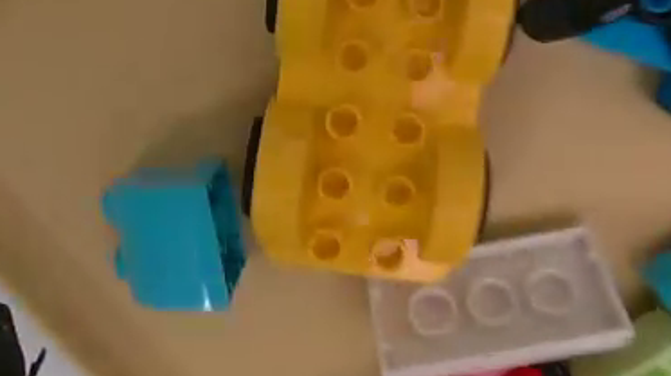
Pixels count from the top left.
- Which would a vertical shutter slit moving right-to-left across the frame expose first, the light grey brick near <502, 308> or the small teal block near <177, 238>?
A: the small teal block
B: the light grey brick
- B
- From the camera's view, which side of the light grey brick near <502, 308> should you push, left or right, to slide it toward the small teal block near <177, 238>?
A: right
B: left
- A
